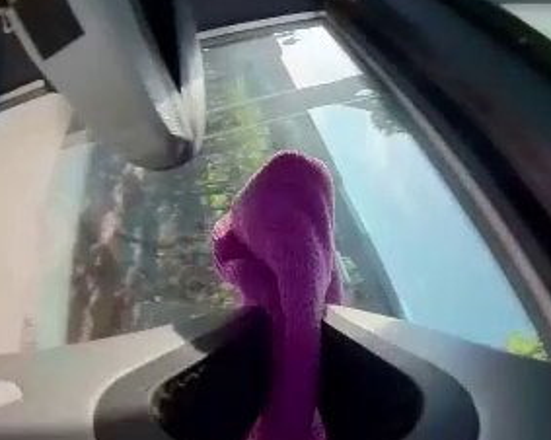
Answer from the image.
**Question:** Pick the nearer of the point at [526, 279] and the point at [242, 259]. Format: JSON
**Answer:** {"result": "point at [242, 259]"}

**Question:** What depth does the camera see the point at [306, 28] at (m)? Format: JSON
**Answer:** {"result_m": 0.38}

**Question:** What depth does the camera see the point at [326, 4] at (m)? Format: JSON
**Answer:** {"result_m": 0.35}

**Question:** How far back from the lens is the point at [59, 8] (m)? Format: JSON
**Answer:** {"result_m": 0.06}

**Question:** What distance is the point at [220, 339] from the camera at (m)? Format: JSON
**Answer:** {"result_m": 0.08}

